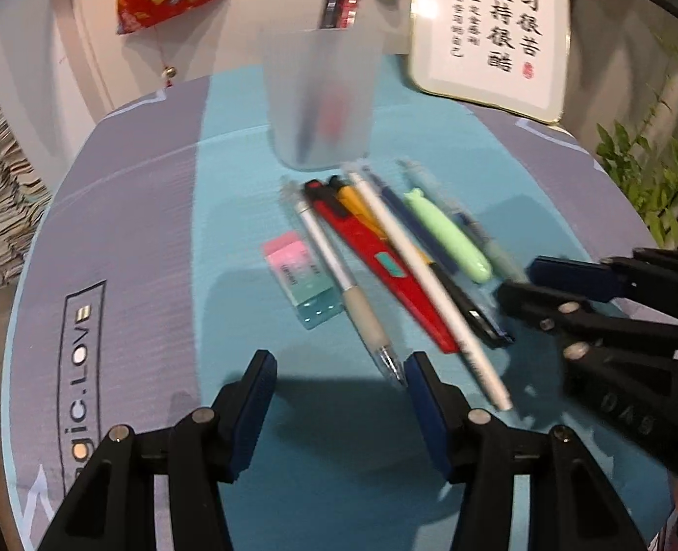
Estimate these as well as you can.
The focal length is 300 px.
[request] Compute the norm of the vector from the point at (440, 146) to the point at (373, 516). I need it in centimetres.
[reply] about 24.0 cm
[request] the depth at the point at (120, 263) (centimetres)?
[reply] about 15.0 cm
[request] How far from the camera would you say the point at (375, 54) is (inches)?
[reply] about 5.2 in
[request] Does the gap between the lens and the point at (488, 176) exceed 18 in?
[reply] no
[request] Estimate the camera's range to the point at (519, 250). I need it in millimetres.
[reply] about 159 mm
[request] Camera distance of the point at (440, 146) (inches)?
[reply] about 8.3 in
